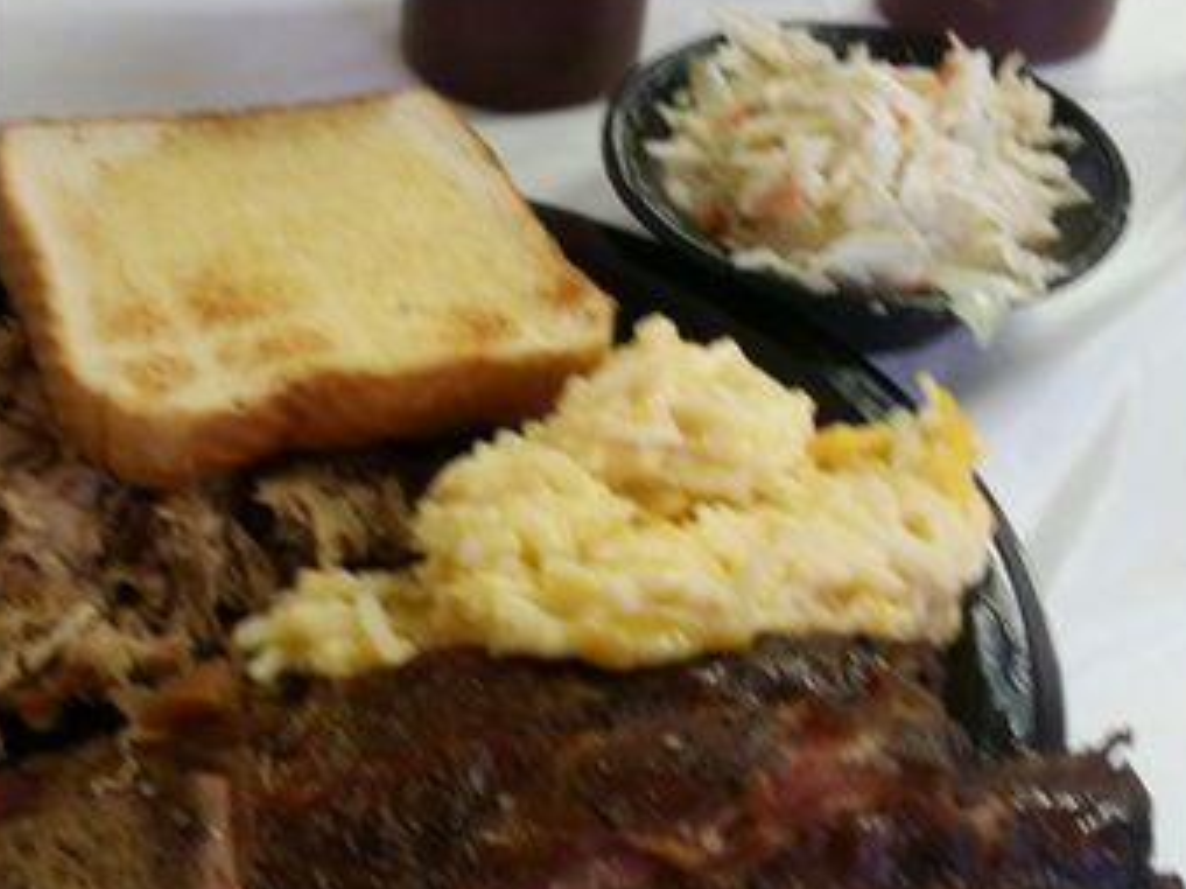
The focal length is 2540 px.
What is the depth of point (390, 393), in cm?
44.5
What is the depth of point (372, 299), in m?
0.461
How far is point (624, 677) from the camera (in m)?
0.376
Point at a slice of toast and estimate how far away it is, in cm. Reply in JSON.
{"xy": [278, 281], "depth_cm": 46.3}
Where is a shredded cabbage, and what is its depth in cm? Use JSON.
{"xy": [872, 169], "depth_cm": 49.4}
